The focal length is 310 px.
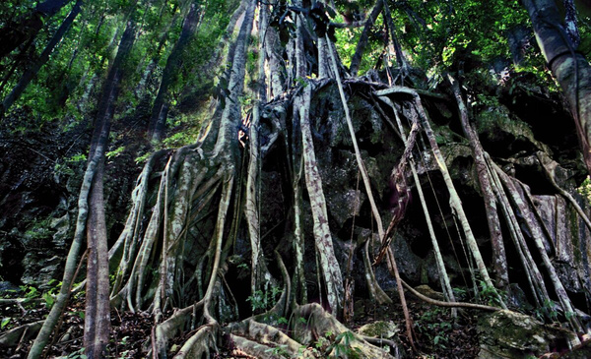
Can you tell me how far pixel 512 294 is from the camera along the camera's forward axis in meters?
3.82

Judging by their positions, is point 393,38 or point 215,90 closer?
point 215,90

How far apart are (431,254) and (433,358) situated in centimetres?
245

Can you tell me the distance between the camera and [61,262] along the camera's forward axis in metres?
5.04

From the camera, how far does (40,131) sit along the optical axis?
739cm

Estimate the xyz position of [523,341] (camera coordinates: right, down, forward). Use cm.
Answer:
(170, 121, 233)

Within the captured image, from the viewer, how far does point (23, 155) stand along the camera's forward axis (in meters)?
6.77

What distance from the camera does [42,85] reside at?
533 centimetres

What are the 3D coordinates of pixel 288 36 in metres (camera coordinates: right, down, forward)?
(-0.05, -0.98, 2.15)

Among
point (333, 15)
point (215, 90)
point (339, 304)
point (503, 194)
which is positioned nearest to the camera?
point (333, 15)

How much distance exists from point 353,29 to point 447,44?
9.52 ft

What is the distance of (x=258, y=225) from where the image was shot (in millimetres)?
3975

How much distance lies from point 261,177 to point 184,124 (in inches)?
216

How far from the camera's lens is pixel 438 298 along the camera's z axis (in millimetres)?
3826

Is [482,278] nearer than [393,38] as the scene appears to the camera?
Yes

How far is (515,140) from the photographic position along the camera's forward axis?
17.9ft

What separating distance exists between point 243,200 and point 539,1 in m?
3.62

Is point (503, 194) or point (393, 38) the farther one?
point (393, 38)

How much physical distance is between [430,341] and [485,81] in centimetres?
498

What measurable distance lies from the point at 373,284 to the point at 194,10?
635 cm

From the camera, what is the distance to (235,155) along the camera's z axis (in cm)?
462

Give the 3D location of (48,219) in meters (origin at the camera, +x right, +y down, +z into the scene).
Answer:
(-4.64, 0.76, 5.89)

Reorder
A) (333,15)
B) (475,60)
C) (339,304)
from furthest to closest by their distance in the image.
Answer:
(475,60) → (339,304) → (333,15)
